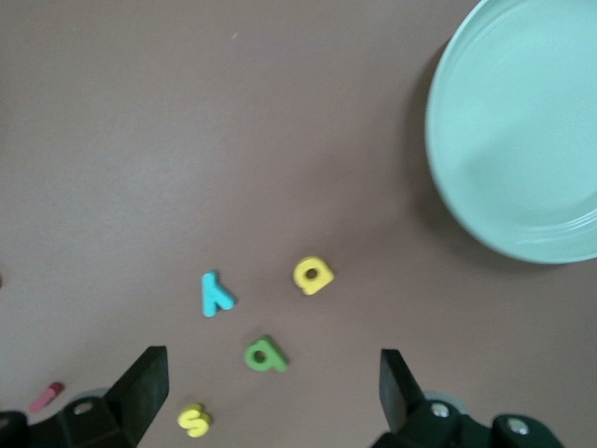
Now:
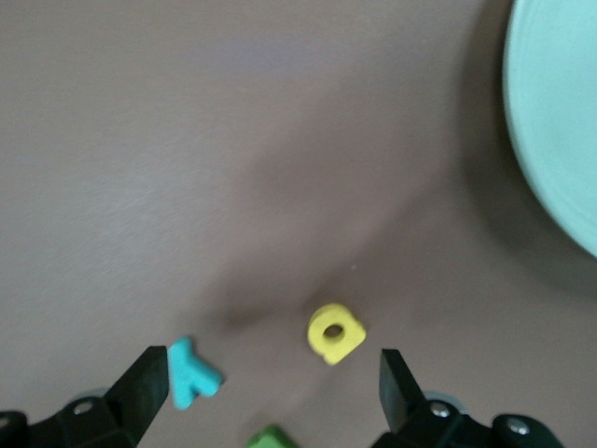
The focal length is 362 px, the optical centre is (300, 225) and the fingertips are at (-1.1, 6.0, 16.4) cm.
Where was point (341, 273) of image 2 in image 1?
[319, 236]
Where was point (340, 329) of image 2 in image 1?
[315, 272]
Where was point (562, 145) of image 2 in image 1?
[467, 174]
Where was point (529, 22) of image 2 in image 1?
[442, 104]
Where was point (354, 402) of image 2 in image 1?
[322, 323]
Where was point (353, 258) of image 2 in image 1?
[328, 227]
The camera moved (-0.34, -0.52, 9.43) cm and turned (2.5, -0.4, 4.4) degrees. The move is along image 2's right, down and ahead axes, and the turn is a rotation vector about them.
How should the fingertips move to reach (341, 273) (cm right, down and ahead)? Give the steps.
Match in image 1: (319, 236)
Lens distortion: small
Corrected for the turn = (319, 236) rotated by (-2.5, 0.4, -4.4) degrees = (323, 250)
Disparity in y = 250 − 273 = -23 px
Pixels from centre = 250 − 225 = 25 px
Depth = (focal length × move down − pixels from centre × move ahead) / disparity = (362 × (-0.52) − 25 × 9.43) / (-23) = (-188.24 − 235.75) / (-23) = -423.99 / (-23) = 18.4 cm
Right of the camera = (x − centre x) × depth / focal length = (341 − 300) × 18.4 / 362 = 2.1 cm
Down from the camera = (y − centre y) × depth / focal length = (273 − 225) × 18.4 / 362 = 2.4 cm
Offset = (right, down, depth) − fingertips = (2.1, 2.4, 18.4) − (-1.1, 6.0, 16.4) = (3.2, -3.6, 2.0) cm
Is that point where the fingertips would close? no
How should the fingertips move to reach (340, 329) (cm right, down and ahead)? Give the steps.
Match in image 1: (315, 272)
Lens distortion: small
Corrected for the turn = (315, 272) rotated by (-2.5, 0.4, -4.4) degrees = (322, 287)
Disparity in y = 287 − 329 = -42 px
Pixels from centre = 287 − 225 = 62 px
Depth = (focal length × move down − pixels from centre × move ahead) / disparity = (362 × (-0.52) − 62 × 9.43) / (-42) = (-188.24 − 584.66) / (-42) = -772.9 / (-42) = 18.4 cm
Right of the camera = (x − centre x) × depth / focal length = (340 − 300) × 18.4 / 362 = 2.0 cm
Down from the camera = (y − centre y) × depth / focal length = (329 − 225) × 18.4 / 362 = 5.3 cm
Offset = (right, down, depth) − fingertips = (2.0, 5.3, 18.4) − (-1.1, 6.0, 16.4) = (3.1, -0.7, 2.0) cm
Is that point where the fingertips would close? no
